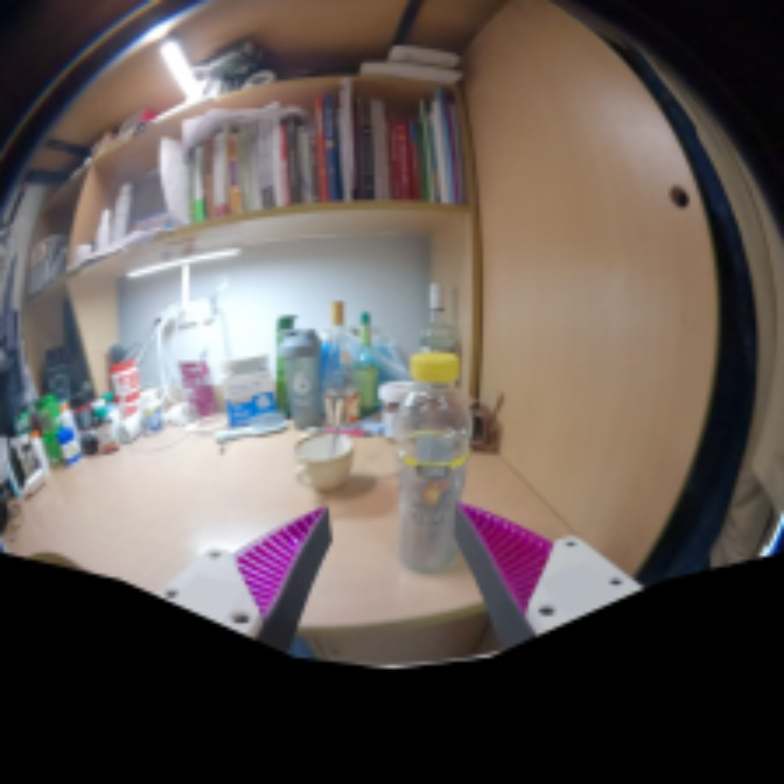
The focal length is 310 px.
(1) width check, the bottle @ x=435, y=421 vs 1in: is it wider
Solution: Yes
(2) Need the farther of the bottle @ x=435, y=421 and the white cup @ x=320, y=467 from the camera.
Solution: white cup
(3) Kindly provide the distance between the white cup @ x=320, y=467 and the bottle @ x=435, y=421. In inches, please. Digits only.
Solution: 9.2
